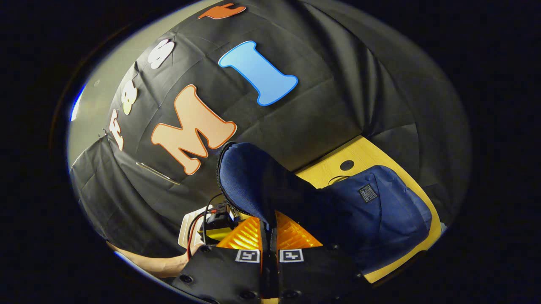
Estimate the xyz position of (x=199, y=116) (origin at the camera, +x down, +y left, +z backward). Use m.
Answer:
(-0.172, 0.268, -0.445)

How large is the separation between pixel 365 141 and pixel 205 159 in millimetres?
680

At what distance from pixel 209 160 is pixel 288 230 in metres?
0.534

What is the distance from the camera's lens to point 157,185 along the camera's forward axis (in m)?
0.677

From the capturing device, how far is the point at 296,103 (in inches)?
16.51

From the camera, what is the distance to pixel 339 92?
0.386 metres

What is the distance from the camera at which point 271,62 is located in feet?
1.160

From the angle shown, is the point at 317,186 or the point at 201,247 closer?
the point at 201,247

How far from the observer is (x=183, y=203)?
2.530 ft

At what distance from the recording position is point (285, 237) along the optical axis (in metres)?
0.087

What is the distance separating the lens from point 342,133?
47.7cm

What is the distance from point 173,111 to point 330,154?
0.696 metres

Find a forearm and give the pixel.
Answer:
[156,264]

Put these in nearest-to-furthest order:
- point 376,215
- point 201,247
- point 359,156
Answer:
1. point 201,247
2. point 376,215
3. point 359,156

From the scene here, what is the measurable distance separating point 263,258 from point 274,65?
20.23 inches

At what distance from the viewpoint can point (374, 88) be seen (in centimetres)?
34.6

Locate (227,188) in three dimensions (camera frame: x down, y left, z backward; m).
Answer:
(0.034, 0.039, -0.118)

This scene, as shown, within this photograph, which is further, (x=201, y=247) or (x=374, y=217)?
(x=374, y=217)
